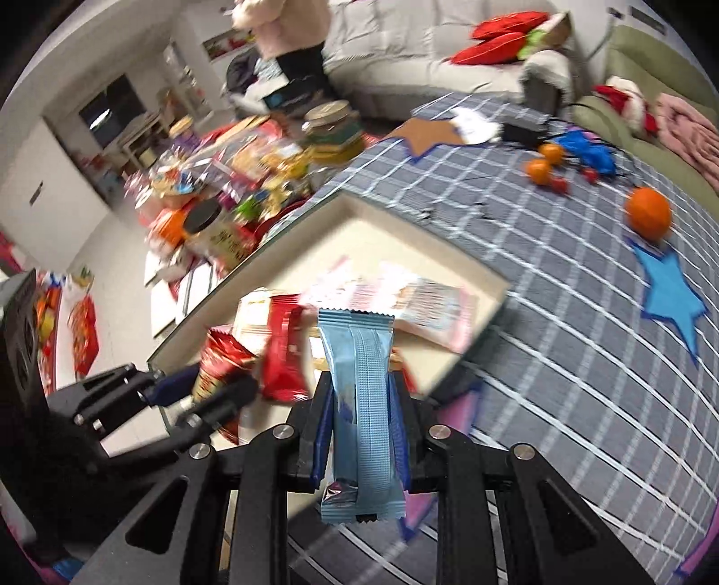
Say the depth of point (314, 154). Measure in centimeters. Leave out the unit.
43.2
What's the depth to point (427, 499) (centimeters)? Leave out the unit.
15.4
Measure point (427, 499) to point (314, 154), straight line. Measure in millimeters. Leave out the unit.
506
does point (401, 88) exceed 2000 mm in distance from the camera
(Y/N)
N
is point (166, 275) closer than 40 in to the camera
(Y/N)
Y
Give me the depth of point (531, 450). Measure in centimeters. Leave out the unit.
6.4
